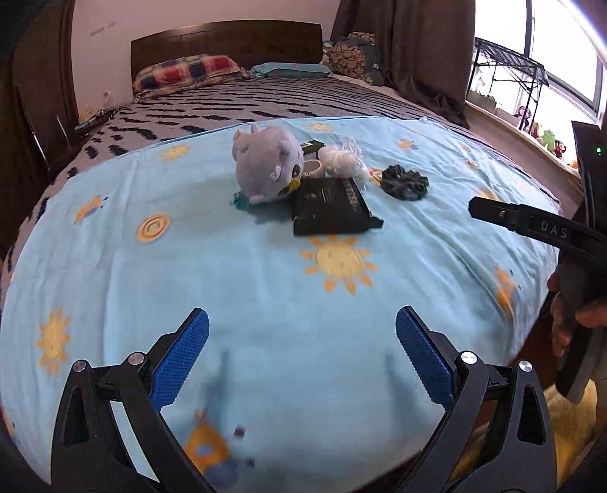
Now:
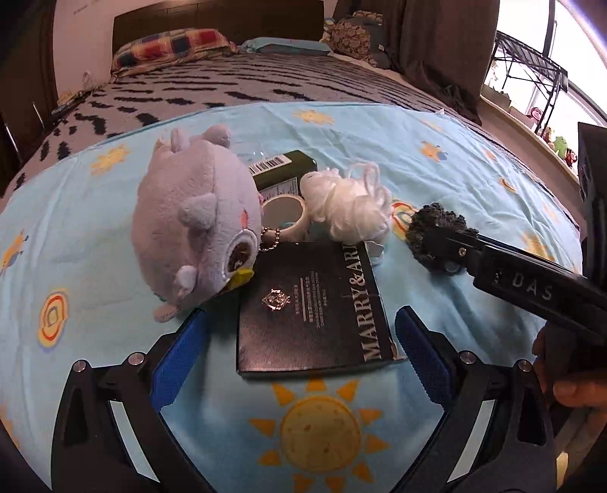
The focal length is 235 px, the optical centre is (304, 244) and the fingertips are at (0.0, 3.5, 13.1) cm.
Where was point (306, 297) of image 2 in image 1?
[325, 196]
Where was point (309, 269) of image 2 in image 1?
[325, 185]
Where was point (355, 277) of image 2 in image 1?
[348, 189]
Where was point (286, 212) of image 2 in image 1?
[311, 166]
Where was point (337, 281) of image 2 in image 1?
[339, 190]
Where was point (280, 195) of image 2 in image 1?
[308, 160]
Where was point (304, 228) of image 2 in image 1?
[321, 172]
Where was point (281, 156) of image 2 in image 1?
[306, 142]
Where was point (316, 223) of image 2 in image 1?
[327, 170]
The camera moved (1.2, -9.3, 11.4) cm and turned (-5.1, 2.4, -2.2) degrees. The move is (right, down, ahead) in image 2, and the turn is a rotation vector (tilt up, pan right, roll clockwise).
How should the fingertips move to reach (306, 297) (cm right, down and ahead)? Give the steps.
Match in image 1: (325, 196)
Lens distortion: small
With the camera's turn undone = (325, 196) rotated by (5.1, -2.4, 2.2) degrees = (318, 175)
Shift in y = 175 − 297 = -122 px
Pixels from centre = 175 − 244 = -69 px
Depth = (focal length × move down − pixels from centre × move ahead) / shift = (235 × (-9.3) − (-69) × 11.4) / (-122) = (-2185.5 − (-786.6)) / (-122) = -1398.9 / (-122) = 11.5 cm
Right of the camera = (x − centre x) × depth / focal length = (306 − 304) × 11.5 / 235 = 0.1 cm
Down from the camera = (y − centre y) × depth / focal length = (297 − 244) × 11.5 / 235 = 2.6 cm
From the fingertips = (right, down, depth) − fingertips = (0.1, 2.6, 11.5) − (0.0, 3.5, 13.1) = (0.1, -0.9, -1.6) cm
Would closing now pinch that exact spot? maybe
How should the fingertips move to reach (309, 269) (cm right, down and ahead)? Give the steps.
Match in image 1: (325, 185)
Lens distortion: small
With the camera's turn undone = (325, 185) rotated by (5.1, -2.4, 2.2) degrees = (318, 163)
Shift in y = 163 − 269 = -106 px
Pixels from centre = 163 − 244 = -81 px
Depth = (focal length × move down − pixels from centre × move ahead) / shift = (235 × (-9.3) − (-81) × 11.4) / (-106) = (-2185.5 − (-923.4)) / (-106) = -1262.1 / (-106) = 11.9 cm
Right of the camera = (x − centre x) × depth / focal length = (309 − 304) × 11.9 / 235 = 0.3 cm
Down from the camera = (y − centre y) × depth / focal length = (269 − 244) × 11.9 / 235 = 1.3 cm
From the fingertips = (right, down, depth) − fingertips = (0.3, 1.3, 11.9) − (0.0, 3.5, 13.1) = (0.3, -2.2, -1.2) cm
Would closing now pinch that exact spot? no
